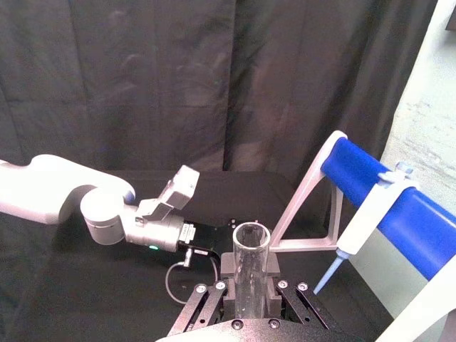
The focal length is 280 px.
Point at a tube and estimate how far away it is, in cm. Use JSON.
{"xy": [251, 235], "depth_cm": 16.0}
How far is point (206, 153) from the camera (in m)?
0.832
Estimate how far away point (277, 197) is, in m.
0.785
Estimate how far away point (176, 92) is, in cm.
72.8
